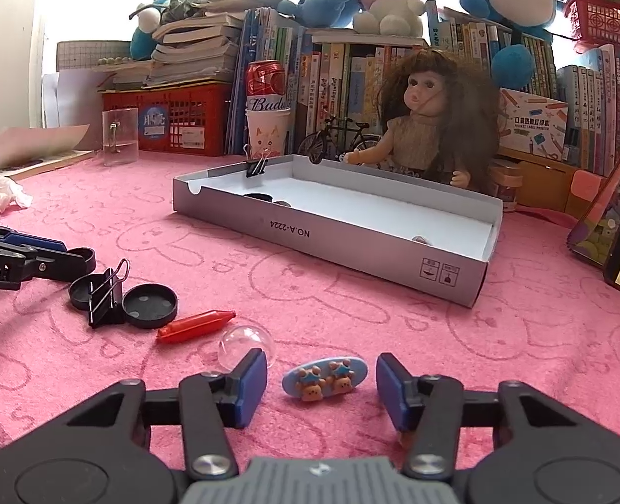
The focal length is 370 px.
For this photo, is point <78, 161> or point <76, 269> closer to the camera? Answer: Point <76, 269>
Estimate how far from the lens point <452, 321> is. Measure in cm. Answer: 22.5 centimetres
I need to know if point <345, 59> is closer than 150 centimetres to the camera. Answer: Yes
how far away is point <318, 231> from the camera in this shot
Measure in cm. Answer: 28.4 centimetres
Is the distance from the camera to point <170, 100> greater than the distance to point <588, 245>? Answer: Yes
